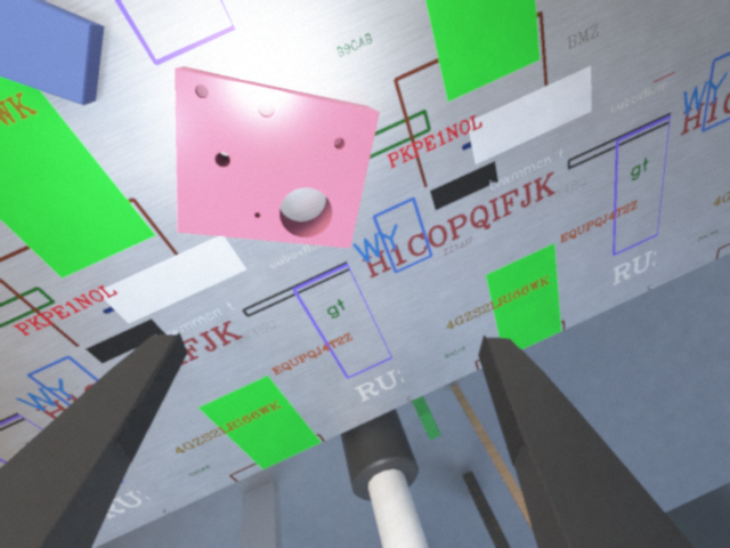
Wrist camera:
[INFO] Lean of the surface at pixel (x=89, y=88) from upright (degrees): 1 deg
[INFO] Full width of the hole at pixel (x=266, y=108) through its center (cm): 1.0 cm
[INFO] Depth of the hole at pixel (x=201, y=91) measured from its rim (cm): 0.6 cm
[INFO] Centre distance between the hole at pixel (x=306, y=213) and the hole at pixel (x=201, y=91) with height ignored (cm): 9.5 cm
